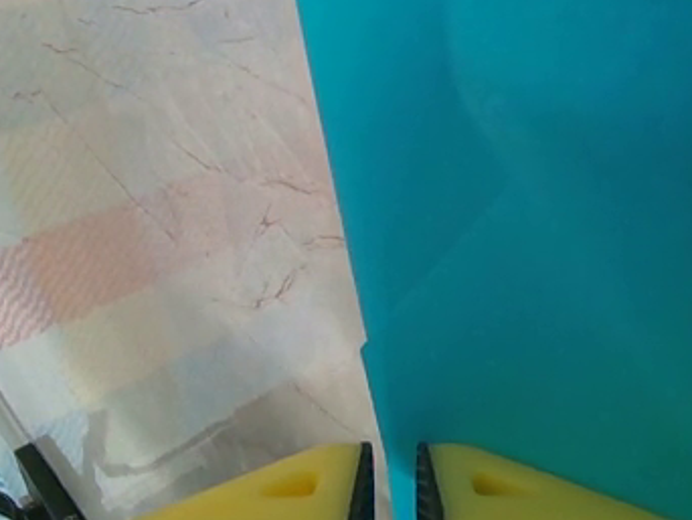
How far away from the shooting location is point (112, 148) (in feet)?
0.50

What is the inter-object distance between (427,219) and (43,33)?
11.6 cm

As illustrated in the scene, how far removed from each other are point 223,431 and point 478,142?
0.373ft

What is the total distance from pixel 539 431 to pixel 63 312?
20.1 centimetres

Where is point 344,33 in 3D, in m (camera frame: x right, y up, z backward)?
(0.000, 0.023, -0.078)

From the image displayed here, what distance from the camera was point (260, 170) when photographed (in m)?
0.11

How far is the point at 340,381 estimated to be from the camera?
0.373 ft

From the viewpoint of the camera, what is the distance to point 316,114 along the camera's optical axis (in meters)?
0.09

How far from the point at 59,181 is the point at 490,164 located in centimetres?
15.0

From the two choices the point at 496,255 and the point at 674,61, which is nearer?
the point at 674,61

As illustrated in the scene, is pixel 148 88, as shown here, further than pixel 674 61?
Yes

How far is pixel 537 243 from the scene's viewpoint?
0.07 meters

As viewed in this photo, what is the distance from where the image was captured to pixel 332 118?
0.09 meters

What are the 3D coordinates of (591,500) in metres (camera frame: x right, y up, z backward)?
(0.023, -0.022, -0.075)

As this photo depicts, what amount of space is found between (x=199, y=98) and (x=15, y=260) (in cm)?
19.5

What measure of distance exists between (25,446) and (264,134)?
0.44m

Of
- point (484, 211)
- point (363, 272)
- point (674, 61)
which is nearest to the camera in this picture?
point (674, 61)

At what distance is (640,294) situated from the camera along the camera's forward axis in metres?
0.06

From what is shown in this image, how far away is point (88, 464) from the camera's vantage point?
12.78 inches

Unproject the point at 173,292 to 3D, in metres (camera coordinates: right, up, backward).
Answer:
(-0.033, -0.006, -0.158)

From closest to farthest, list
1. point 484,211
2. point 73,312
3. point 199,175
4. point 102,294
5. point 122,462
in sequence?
point 484,211 → point 199,175 → point 102,294 → point 73,312 → point 122,462

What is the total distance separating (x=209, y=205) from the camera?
0.13 metres
